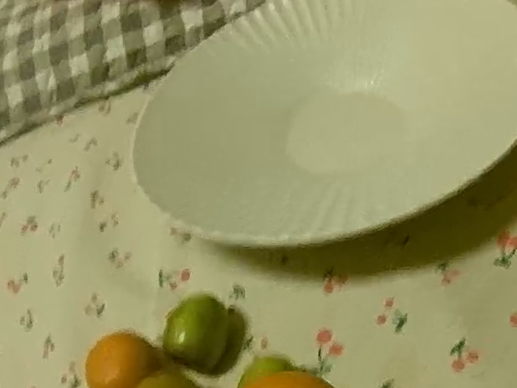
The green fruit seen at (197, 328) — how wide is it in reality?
1 in
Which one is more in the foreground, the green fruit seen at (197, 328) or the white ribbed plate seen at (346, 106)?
the green fruit
